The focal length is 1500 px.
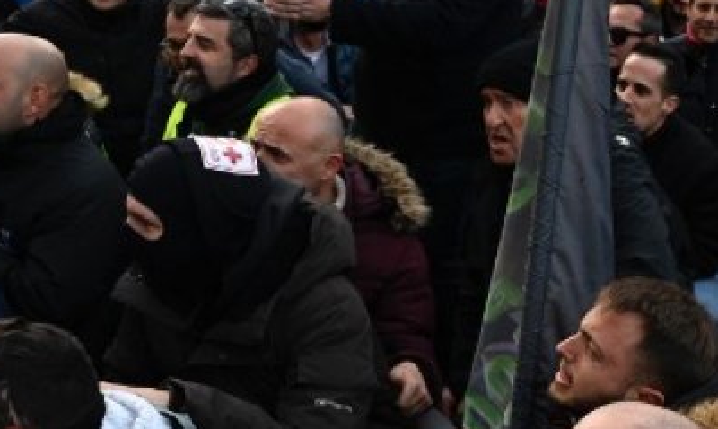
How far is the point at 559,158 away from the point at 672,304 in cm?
38

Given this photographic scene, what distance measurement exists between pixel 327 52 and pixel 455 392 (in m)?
1.78

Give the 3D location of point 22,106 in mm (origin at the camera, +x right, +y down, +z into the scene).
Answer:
(-850, -271, 3851)

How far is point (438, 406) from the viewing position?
3.59 meters

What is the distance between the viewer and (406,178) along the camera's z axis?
3.87 metres

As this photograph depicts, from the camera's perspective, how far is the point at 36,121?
3.86 m

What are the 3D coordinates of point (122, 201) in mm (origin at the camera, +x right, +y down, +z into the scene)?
(-598, -31, 3849)

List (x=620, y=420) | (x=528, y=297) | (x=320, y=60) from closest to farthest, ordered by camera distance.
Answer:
(x=620, y=420) < (x=528, y=297) < (x=320, y=60)

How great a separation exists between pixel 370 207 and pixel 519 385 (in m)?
0.95

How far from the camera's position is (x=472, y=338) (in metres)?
4.17

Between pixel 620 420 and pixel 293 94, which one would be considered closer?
pixel 620 420

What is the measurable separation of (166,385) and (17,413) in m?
0.84

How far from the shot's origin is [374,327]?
3623mm

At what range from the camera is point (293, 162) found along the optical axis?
3678 mm

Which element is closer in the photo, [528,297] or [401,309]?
[528,297]

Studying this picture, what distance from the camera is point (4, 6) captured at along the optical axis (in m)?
6.30

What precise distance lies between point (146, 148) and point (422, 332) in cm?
180

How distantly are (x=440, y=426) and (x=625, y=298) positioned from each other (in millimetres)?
751

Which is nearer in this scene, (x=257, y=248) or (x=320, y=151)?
(x=257, y=248)

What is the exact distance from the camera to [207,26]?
443 cm

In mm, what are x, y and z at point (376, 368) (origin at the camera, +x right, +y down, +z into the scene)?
(37, 332, 3220)

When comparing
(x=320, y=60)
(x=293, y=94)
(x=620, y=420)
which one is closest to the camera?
(x=620, y=420)

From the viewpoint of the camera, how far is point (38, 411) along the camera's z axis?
2393 millimetres
